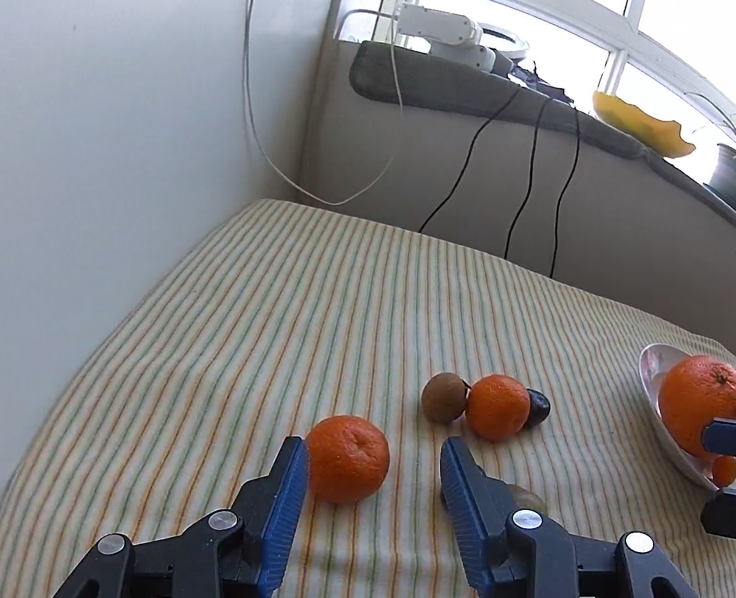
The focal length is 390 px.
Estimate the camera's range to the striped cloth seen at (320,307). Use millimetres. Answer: I'd estimate 270 millimetres.
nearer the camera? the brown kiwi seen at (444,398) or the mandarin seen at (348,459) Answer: The mandarin sits closer.
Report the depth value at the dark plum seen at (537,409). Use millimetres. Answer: Depth: 209 millimetres.
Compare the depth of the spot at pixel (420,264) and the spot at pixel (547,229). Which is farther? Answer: Farther: the spot at pixel (547,229)
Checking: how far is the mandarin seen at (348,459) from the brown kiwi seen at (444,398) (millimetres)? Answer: They're about 74 millimetres apart.
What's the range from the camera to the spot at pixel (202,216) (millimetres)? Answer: 300 millimetres, roughly.
